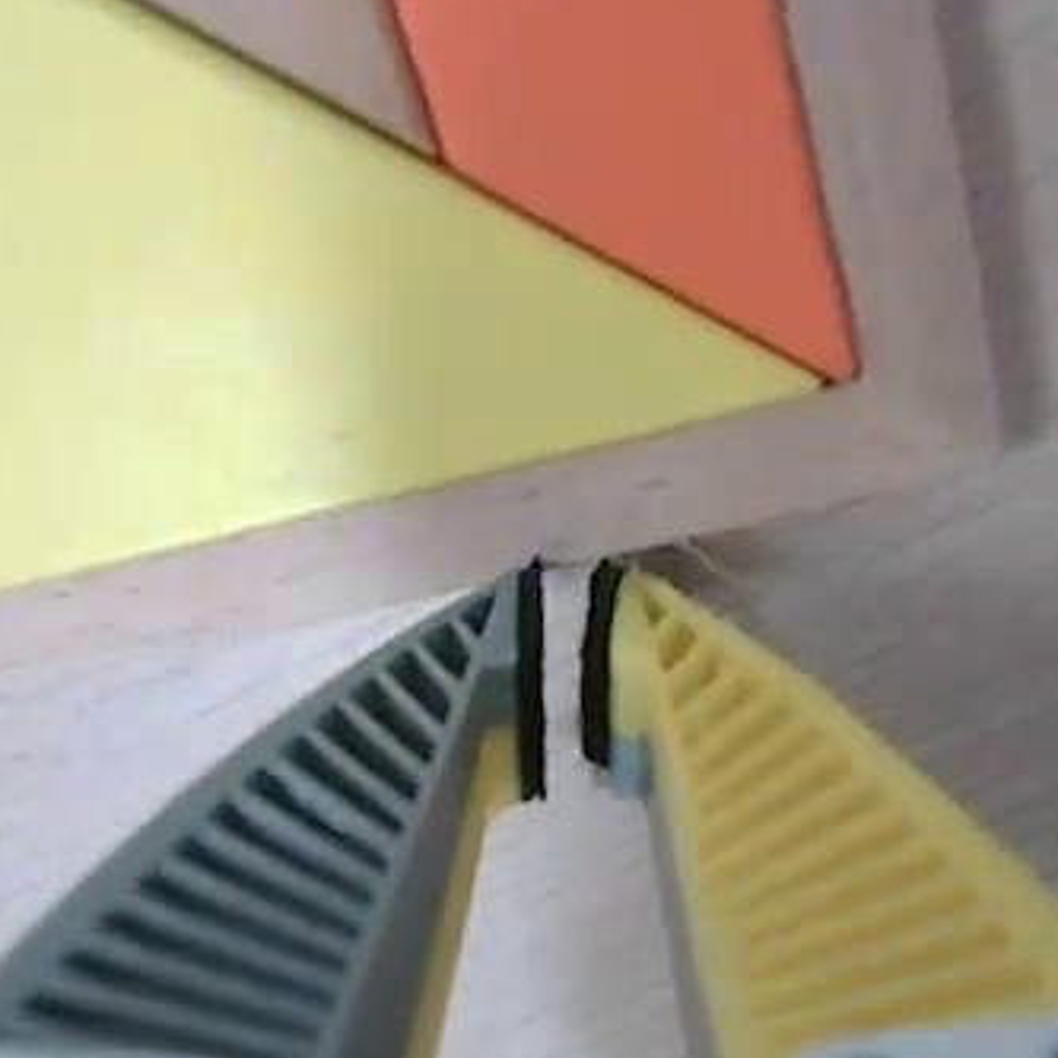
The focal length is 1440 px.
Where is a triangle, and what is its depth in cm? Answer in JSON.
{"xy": [150, 306], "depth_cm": 11.2}
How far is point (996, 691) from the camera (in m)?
0.133
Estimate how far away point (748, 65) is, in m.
0.105
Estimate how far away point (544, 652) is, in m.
0.127
